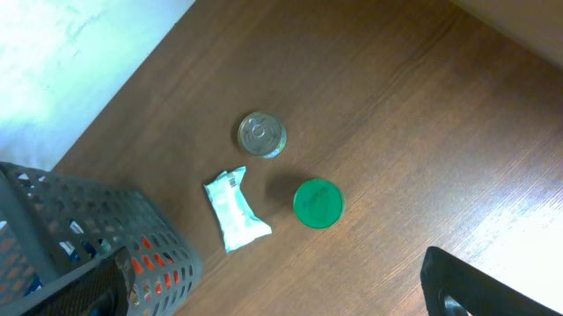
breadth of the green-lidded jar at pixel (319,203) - 6.5 cm
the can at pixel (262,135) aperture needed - 8.1 cm
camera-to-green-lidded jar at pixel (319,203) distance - 37.3 cm
